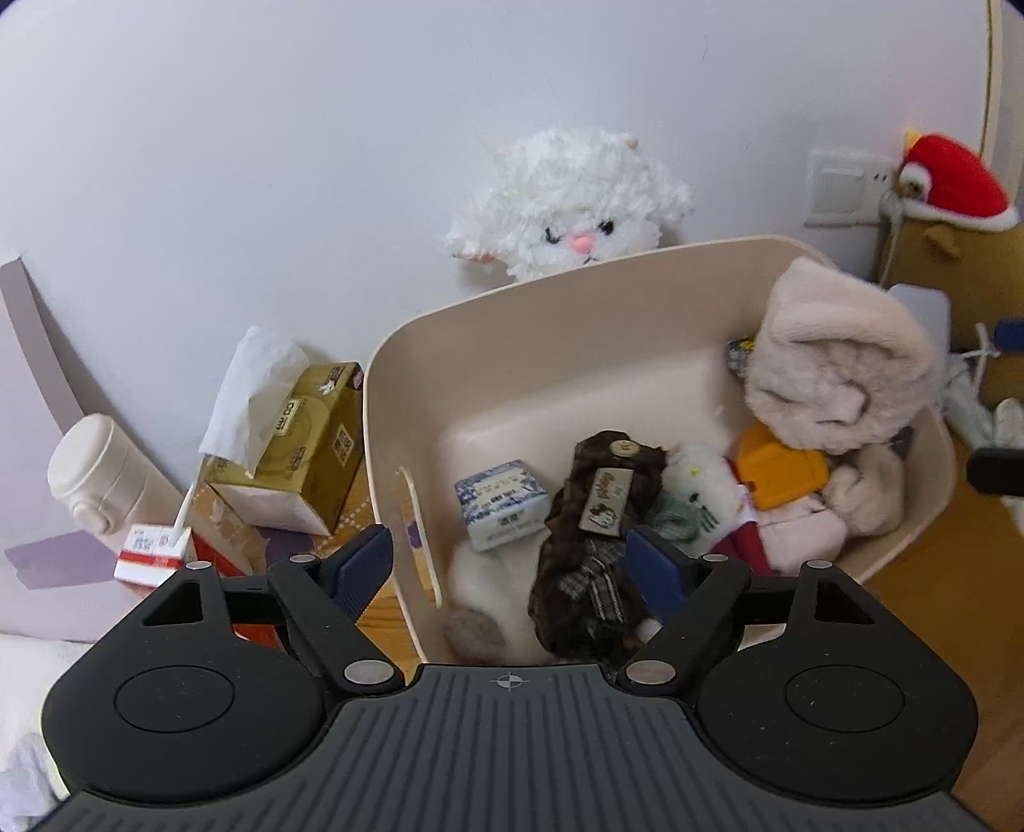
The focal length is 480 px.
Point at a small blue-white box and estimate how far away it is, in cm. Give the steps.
Location: (503, 503)
Opposite edges: (463, 519), (546, 489)
Span in the image = √((546 − 463)² + (519 − 489)²) = 88 px
Actual span ≈ 4.8 cm
Depth = focal length × actual span / span in the image = 480 × 4.8 / 88 = 26.2 cm
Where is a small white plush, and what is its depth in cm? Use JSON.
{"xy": [698, 493], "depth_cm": 25.0}
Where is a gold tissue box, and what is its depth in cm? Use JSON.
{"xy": [301, 448], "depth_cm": 32.1}
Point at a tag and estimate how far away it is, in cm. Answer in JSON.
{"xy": [596, 512], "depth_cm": 22.0}
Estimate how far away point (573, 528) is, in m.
0.215
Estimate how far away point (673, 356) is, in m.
0.332
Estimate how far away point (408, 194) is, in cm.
32.8
